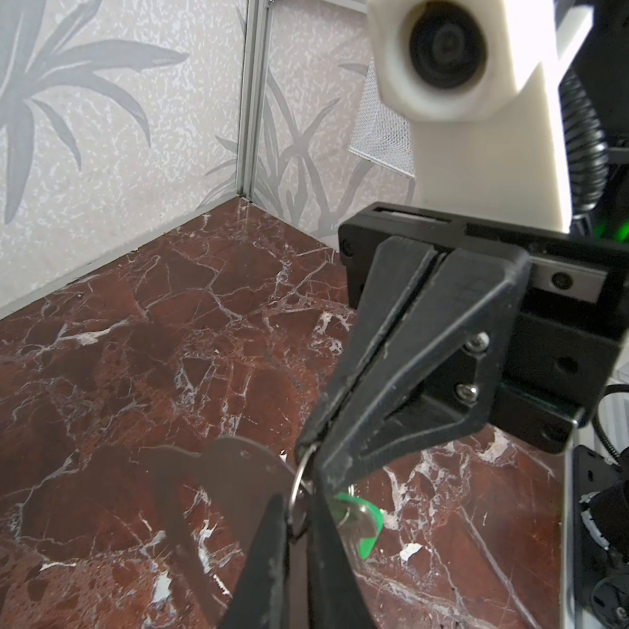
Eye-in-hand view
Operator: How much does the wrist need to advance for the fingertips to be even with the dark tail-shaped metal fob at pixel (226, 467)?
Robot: Approximately 8.4 in.
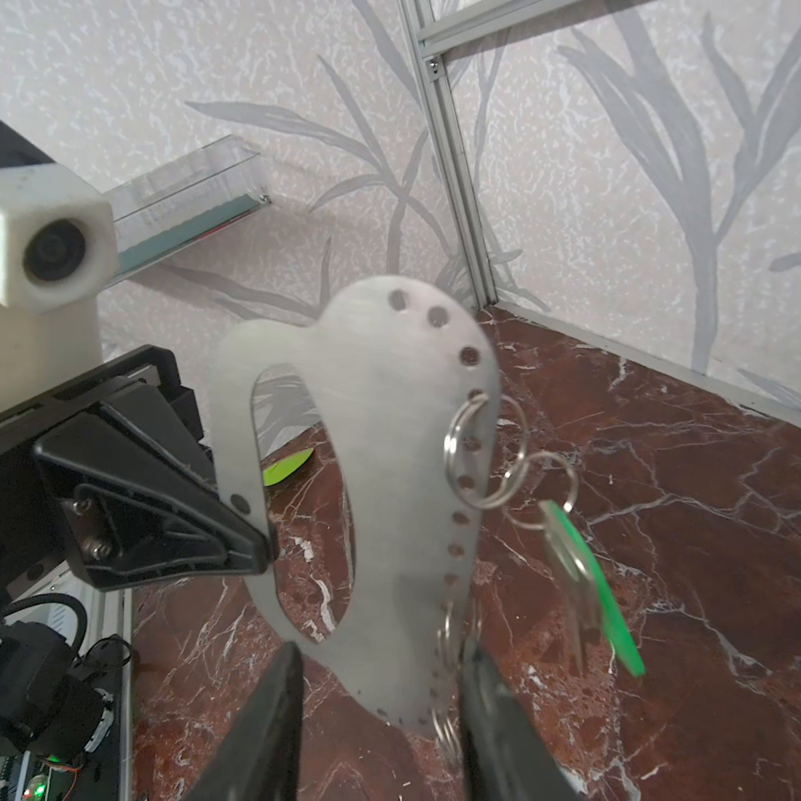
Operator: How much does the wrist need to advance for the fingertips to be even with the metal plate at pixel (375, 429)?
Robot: Approximately 1.2 in.
